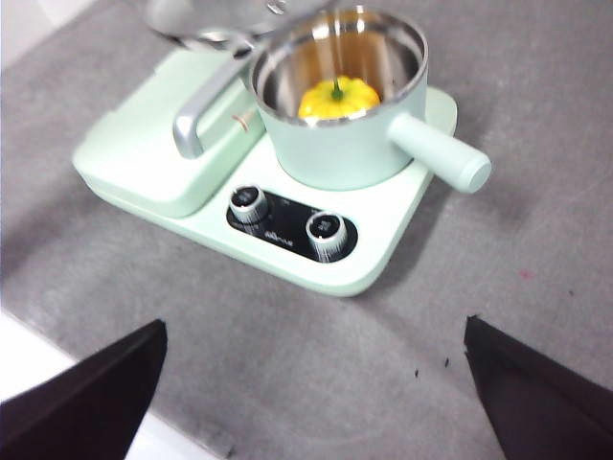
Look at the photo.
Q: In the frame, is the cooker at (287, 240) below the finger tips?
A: No.
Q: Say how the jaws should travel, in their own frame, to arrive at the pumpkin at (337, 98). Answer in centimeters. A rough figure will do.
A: Shift 2 cm right, 4 cm up and 31 cm forward.
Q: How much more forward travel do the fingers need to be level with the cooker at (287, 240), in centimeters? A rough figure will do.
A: The cooker at (287, 240): 25 cm.
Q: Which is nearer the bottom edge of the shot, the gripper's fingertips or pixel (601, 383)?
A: Pixel (601, 383) is closer to the bottom edge than the gripper's fingertips.
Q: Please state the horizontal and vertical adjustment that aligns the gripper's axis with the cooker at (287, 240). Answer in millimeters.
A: To center the cooker at (287, 240) on the tool axis, the gripper moves 24 mm left and 75 mm down.
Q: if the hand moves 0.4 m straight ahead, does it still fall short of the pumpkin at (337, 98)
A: no
